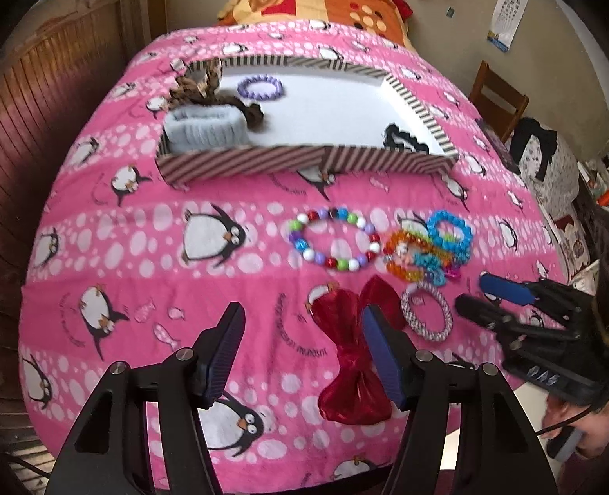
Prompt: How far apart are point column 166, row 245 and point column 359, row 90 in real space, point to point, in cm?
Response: Around 35.9 centimetres.

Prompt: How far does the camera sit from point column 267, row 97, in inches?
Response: Around 10.5 inches.

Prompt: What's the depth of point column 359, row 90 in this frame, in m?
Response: Around 0.327 metres.

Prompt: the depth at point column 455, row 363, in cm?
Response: Around 16.5 centimetres.

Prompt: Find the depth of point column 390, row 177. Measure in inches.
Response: Around 9.6 inches.

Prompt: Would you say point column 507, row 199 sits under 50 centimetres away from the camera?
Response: Yes.

